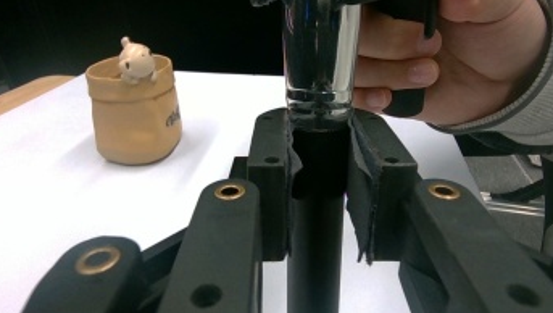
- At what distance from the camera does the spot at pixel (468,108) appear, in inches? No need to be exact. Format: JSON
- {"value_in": 8}
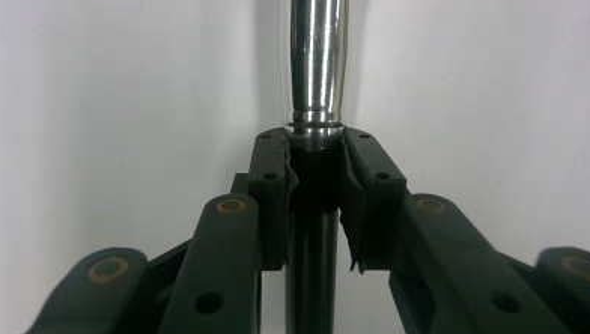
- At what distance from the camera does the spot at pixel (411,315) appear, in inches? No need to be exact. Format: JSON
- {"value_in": 3}
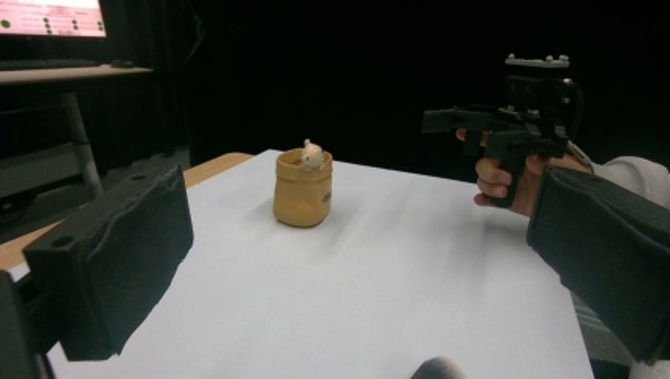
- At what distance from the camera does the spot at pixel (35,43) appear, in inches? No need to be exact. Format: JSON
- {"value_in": 61}
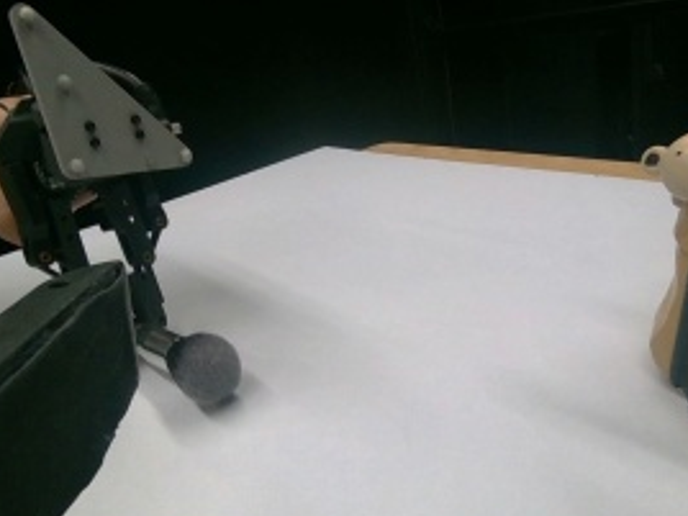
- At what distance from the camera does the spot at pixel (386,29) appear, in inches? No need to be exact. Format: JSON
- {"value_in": 61}
